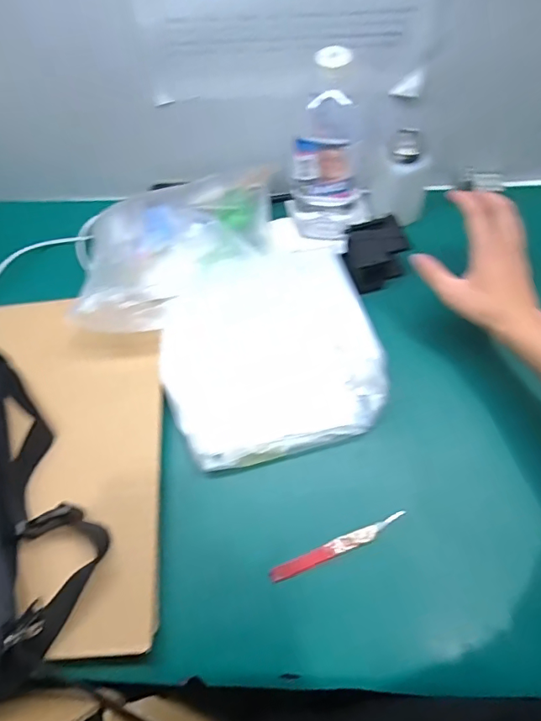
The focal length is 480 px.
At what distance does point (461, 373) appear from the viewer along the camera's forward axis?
1.804 ft

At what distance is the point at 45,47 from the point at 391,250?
1.504 ft

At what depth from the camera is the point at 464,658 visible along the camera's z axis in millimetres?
440

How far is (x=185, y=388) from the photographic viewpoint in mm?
536

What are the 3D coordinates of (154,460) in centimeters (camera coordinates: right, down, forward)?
(-12.3, 10.7, 50.8)

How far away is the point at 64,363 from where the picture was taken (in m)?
0.554

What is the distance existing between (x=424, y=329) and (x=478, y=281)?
127mm

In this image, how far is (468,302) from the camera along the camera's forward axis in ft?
1.557

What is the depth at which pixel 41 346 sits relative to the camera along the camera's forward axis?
22.08 inches

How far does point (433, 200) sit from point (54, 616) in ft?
2.121

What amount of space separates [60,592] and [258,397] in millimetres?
274

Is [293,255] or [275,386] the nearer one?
[275,386]

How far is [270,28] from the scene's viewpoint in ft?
1.585

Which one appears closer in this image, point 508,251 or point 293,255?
point 508,251

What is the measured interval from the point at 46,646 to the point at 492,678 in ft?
1.316

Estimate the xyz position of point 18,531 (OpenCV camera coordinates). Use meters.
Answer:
(-0.238, 0.161, 0.450)

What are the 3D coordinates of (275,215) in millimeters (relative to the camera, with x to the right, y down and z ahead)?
(8, -202, 665)

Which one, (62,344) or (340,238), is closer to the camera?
(62,344)

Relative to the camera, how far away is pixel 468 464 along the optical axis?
0.510m

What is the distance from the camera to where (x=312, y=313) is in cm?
58.3

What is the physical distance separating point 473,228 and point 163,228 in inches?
13.41
